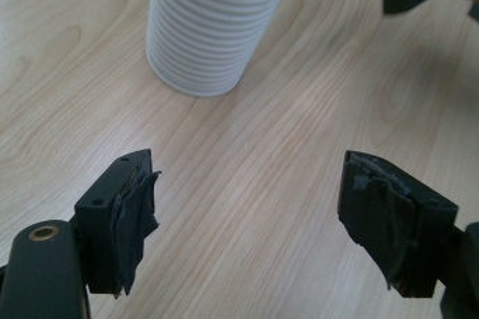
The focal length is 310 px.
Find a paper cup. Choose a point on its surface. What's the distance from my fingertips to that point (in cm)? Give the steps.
Where the fingertips would meet: pixel (242, 186), depth ≈ 11.4 cm
Paper cup: pixel (205, 31), depth ≈ 16.1 cm
Ahead = object depth - fingertip depth = 16.1 - 11.4 = 4.7 cm
Right of the fingertips ≈ -1.6 cm
Down from the fingertips ≈ -7.9 cm
Total distance = √(ahead² + right² + down²) = √(4.7² + (-1.6)² + (-7.9)²) = 9.3 cm
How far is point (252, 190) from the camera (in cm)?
19.2
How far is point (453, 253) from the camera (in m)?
0.070
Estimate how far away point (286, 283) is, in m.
0.174
